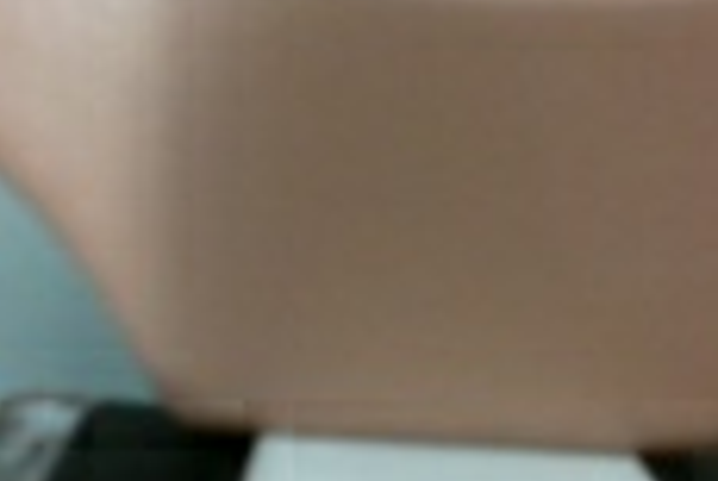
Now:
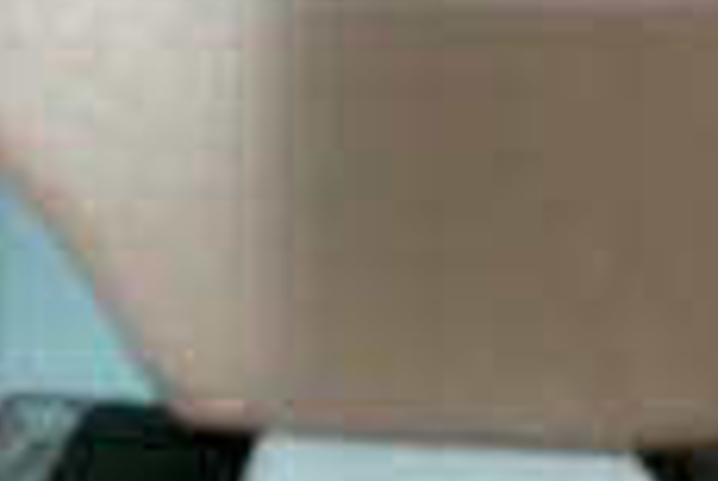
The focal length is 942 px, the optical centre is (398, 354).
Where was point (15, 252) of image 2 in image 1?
out of view
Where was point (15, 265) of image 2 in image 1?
out of view
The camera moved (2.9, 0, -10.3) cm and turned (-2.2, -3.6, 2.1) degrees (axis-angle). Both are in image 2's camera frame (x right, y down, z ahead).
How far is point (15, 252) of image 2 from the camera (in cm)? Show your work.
Same point in image 1: out of view, so can't triangulate
Depth ≈ 28.0 cm
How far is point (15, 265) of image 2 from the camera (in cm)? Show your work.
Same point in image 1: out of view, so can't triangulate
Depth ≈ 28.1 cm
